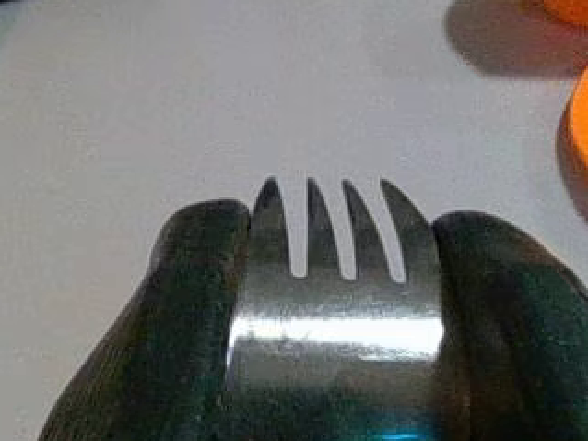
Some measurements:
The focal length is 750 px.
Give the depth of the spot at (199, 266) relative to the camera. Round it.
It's 8 cm away.

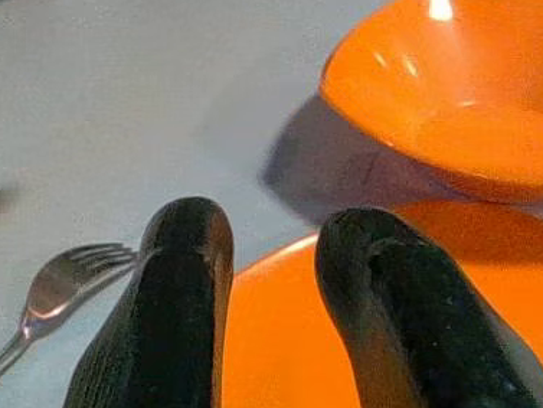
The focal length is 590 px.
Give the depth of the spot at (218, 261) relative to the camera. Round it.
It's 8 cm away.

